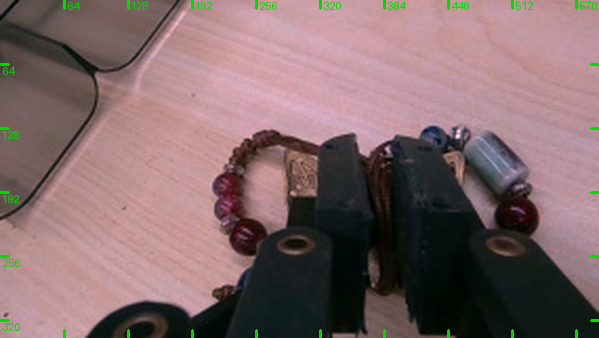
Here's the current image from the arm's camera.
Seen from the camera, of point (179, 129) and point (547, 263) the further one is point (179, 129).
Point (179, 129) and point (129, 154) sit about 1.9 cm from each other.
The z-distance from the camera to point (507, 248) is 6.6 cm.
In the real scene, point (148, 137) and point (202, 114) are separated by 2.0 cm, point to point.
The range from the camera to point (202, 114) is 15.4 cm.
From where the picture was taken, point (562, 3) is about 13.0 cm away.
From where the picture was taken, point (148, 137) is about 15.7 cm away.
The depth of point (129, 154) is 15.6 cm.
